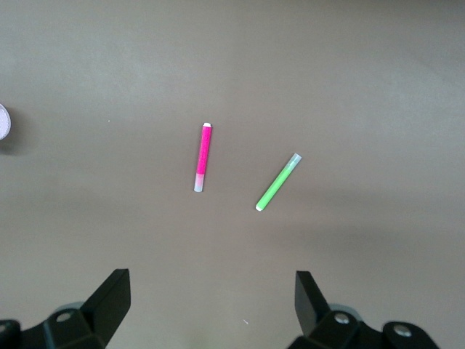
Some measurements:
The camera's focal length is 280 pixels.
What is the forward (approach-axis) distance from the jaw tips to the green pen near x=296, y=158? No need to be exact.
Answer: 38 centimetres.
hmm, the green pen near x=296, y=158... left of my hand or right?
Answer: Right.
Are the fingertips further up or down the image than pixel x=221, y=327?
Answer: Up.
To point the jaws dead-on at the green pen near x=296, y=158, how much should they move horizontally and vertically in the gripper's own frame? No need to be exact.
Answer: Right 13 centimetres / up 5 centimetres.
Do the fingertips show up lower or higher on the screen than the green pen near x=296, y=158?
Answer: Lower.
